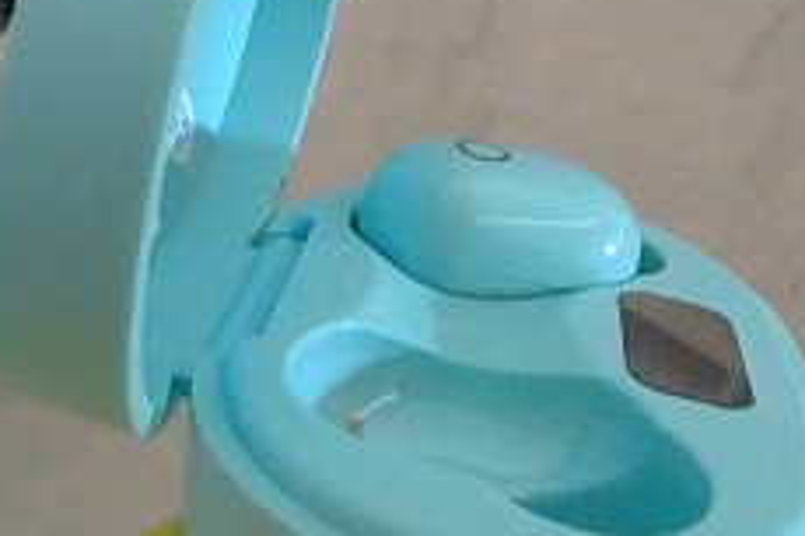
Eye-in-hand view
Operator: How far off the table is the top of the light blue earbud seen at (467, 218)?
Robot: 27.3 cm
